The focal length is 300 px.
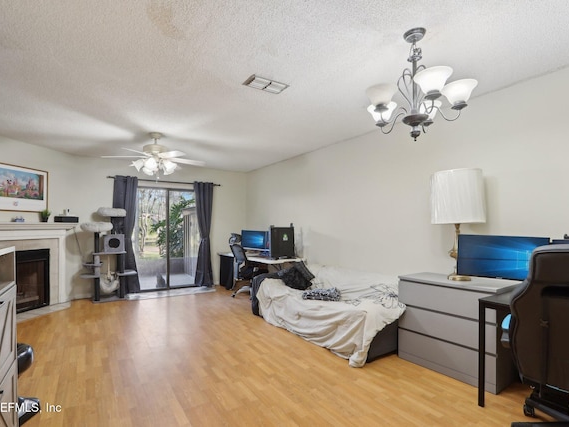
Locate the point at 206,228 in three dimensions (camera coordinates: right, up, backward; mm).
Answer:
(-1662, -318, -6261)

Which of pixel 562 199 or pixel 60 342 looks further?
pixel 60 342

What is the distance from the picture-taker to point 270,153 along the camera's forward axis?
201 inches

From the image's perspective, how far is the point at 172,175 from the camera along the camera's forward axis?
19.8 ft

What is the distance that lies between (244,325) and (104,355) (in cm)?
158

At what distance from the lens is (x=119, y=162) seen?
5390 millimetres

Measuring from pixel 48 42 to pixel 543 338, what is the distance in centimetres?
339

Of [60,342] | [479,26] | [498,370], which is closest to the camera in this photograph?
[479,26]

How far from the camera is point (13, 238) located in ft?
13.4

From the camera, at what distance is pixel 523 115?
8.72 ft

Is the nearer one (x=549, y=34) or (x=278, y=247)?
(x=549, y=34)

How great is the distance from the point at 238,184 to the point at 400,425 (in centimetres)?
567

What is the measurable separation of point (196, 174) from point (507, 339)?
5.70 metres

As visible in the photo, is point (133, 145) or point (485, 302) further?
point (133, 145)

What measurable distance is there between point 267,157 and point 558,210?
399cm

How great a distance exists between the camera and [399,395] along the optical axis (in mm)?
2263

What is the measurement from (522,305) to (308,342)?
214 centimetres

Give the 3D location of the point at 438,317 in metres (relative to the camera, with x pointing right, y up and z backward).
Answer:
(1.33, -0.91, -2.67)

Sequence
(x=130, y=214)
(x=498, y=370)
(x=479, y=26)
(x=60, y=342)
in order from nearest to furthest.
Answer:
1. (x=479, y=26)
2. (x=498, y=370)
3. (x=60, y=342)
4. (x=130, y=214)

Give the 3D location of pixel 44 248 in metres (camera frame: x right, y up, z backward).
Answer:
(-3.72, -0.54, -4.46)

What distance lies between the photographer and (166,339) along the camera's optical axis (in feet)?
10.7

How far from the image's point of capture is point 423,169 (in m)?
3.40

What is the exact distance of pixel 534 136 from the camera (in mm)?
2595
